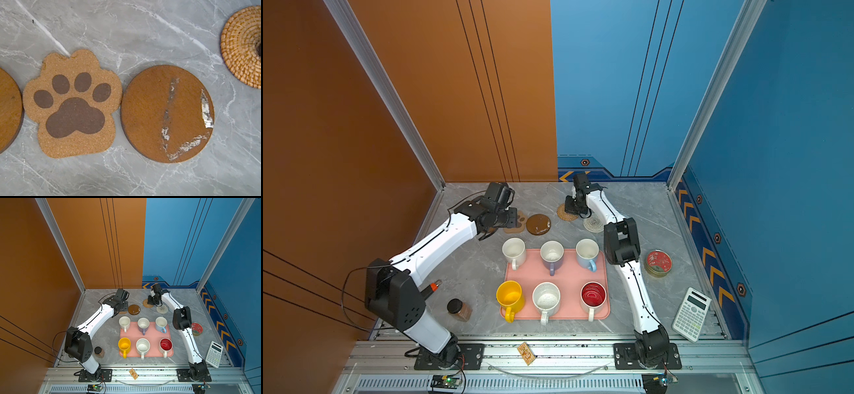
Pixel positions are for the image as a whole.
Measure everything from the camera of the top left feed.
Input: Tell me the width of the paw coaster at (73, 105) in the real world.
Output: Approximately 11 cm.
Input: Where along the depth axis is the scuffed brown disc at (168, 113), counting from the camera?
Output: 27 cm or so.
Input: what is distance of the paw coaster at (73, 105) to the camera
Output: Depth: 28 cm.
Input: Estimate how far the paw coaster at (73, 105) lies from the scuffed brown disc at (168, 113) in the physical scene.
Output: Best guess: 11 cm.
